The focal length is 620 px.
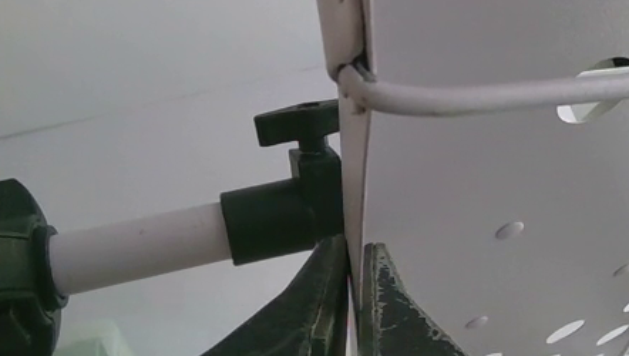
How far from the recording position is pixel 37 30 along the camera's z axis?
2.304 ft

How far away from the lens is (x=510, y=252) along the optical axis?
0.634 ft

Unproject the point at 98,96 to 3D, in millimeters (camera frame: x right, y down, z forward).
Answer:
(-295, -115, 886)

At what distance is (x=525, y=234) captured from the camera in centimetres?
18.6

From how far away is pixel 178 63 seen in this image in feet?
2.803

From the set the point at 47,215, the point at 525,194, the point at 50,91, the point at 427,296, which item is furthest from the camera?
the point at 47,215

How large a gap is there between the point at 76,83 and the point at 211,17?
20.8 cm

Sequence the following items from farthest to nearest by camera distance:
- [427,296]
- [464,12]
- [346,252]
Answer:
[427,296], [346,252], [464,12]

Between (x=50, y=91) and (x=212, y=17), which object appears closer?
(x=212, y=17)

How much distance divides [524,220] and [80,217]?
820mm

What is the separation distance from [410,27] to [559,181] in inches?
3.33

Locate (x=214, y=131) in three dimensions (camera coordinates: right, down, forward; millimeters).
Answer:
(-146, -70, 937)

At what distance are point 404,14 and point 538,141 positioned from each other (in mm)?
62

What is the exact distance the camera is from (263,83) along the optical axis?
0.961 metres

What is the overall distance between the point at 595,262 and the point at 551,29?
0.134 meters

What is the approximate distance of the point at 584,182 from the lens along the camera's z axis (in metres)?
0.174

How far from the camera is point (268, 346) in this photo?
8.3cm

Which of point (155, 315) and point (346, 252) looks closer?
point (346, 252)

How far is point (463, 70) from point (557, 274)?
13.0 centimetres

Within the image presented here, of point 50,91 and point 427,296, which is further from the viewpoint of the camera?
point 50,91

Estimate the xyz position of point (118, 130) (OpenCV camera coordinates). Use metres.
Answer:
(-0.283, -0.071, 0.936)

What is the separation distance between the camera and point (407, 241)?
165 mm

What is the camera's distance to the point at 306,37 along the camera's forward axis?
2.884 ft
